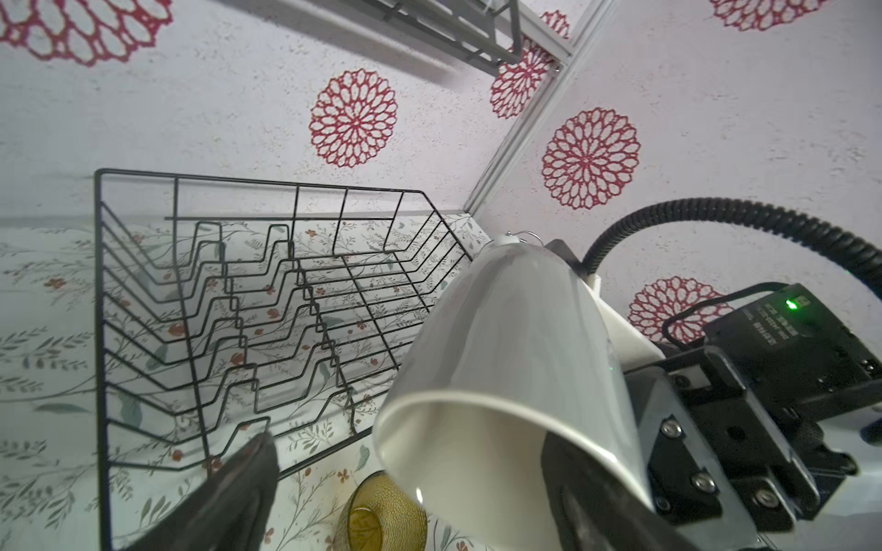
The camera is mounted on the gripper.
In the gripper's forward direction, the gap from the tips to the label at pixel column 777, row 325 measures five centimetres.
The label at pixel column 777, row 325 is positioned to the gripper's right.
